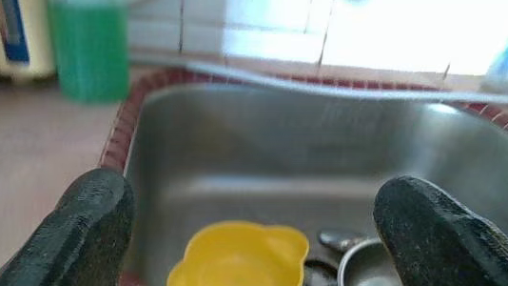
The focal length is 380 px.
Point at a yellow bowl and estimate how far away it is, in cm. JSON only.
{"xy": [235, 270], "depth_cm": 36.8}
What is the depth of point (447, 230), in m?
0.076
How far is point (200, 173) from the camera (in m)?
0.472
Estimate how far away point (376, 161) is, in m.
0.517
